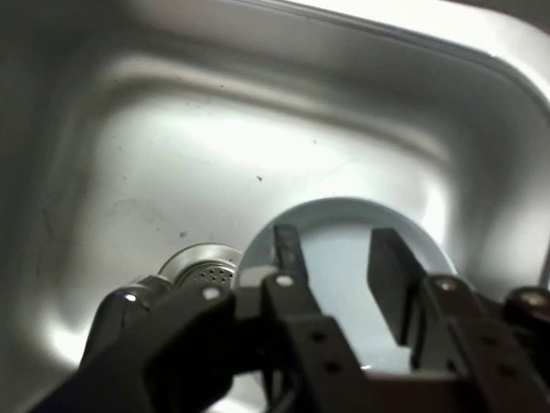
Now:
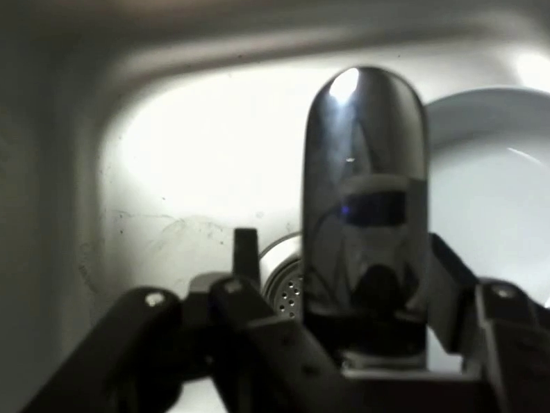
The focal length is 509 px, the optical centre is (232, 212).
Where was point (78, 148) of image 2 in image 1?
[69, 115]
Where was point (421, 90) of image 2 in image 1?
[346, 171]
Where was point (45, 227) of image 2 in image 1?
[23, 173]
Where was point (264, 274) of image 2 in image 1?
[180, 265]
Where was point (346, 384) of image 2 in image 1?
on the gripper
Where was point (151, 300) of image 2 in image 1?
on the gripper
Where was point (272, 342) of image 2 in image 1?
on the gripper
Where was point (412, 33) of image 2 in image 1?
[359, 125]
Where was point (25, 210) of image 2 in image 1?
[10, 159]
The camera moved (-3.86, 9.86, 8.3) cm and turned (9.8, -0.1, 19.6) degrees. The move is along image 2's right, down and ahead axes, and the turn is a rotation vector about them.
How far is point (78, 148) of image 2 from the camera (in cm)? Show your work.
Same point in image 1: (69, 115)
Lens distortion: small
Corrected for the turn = (69, 115) rotated by (-9.8, 0.1, -19.6) degrees = (63, 261)
Shift in y = 261 - 148 = 113 px
Pixels from centre = 261 - 212 = 49 px
Depth = (focal length · move down - pixels from centre · move ahead) / shift = (509 · 9.86 - 49 · 8.3) / 113 = (5018.74 - 406.7) / 113 = 4612.04 / 113 = 40.8 cm
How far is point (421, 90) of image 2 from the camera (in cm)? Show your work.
Same point in image 1: (346, 171)
Lens distortion: small
Corrected for the turn = (346, 171) rotated by (-9.8, 0.1, -19.6) degrees = (341, 221)
Shift in y = 221 - 90 = 131 px
Pixels from centre = 221 - 212 = 9 px
Depth = (focal length · move down - pixels from centre · move ahead) / shift = (509 · 9.86 - 9 · 8.3) / 131 = (5018.74 - 74.7) / 131 = 4944.04 / 131 = 37.7 cm
